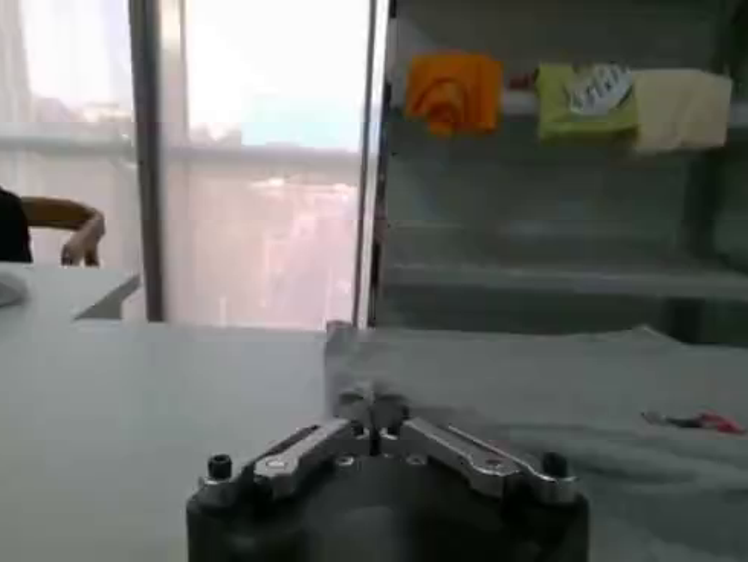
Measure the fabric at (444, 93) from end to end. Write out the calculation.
Physical span ≈ 17.7 cm
Edges: (408, 93), (499, 93)
Span in pixels = 499 - 408 = 91 px
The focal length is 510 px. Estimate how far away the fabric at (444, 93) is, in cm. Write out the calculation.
Depth = focal length · physical span / span in pixels = 510 · 17.7 / 91 = 99.2 cm
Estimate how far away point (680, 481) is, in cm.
30.7
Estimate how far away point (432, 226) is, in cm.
142.3
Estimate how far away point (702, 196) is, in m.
1.361
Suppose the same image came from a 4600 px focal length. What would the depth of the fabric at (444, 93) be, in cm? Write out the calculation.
Depth = focal length · physical span / span in pixels = 4600 · 17.7 / 91 = 894.7 cm
